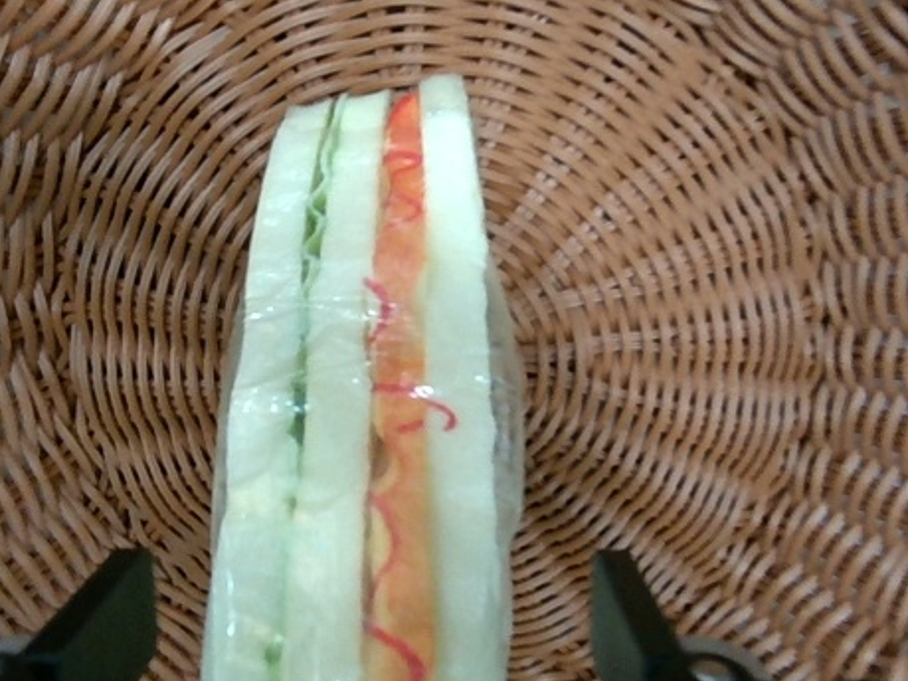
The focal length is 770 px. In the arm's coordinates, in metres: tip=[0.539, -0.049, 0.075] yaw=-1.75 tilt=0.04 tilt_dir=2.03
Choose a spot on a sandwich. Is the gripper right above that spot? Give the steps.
Sandwich: at (372, 505)
Going straight down, the gripper lands at: (379, 565)
Offset right in the picture ≈ 0.002 m
Offset up in the picture ≈ 0.027 m
Picture right, in the arm's axes = (cos(yaw), sin(yaw)) = (cos(-1.75), sin(-1.75)) = (-0.178, -0.984)
Picture up, in the arm's axes = (-sin(yaw), cos(yaw)) = (0.984, -0.178)
Move = offset right × picture right + offset up × picture up = 0.002 × (-0.178, -0.984) + 0.027 × (0.984, -0.178) = (0.026, -0.007) m
Target = tip + move = (0.539, -0.049) + (0.026, -0.007) = (0.565, -0.056) m
Distance to move = √(0.026² + (-0.007)²) = 0.027 m
Lined up (within 0.02 m)? 0.027 ≥ 0.02, so no
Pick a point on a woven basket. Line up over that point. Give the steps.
Woven basket: at (748, 230)
Going straight down, the gripper lands at: (379, 565)
Offset right in the picture ≈ 0.095 m
Offset up in the picture ≈ 0.066 m
Picture right, in the arm's axes = (cos(yaw), sin(yaw)) = (cos(-1.75), sin(-1.75)) = (-0.178, -0.984)
Picture up, in the arm's axes = (-sin(yaw), cos(yaw)) = (0.984, -0.178)
Move = offset right × picture right + offset up × picture up = 0.095 × (-0.178, -0.984) + 0.066 × (0.984, -0.178) = (0.048, -0.105) m
Target = tip + move = (0.539, -0.049) + (0.048, -0.105) = (0.587, -0.154) m
Distance to move = √(0.048² + (-0.105)²) = 0.115 m
Lined up before moving (within 0.02 m)? 0.115 ≥ 0.02, so no
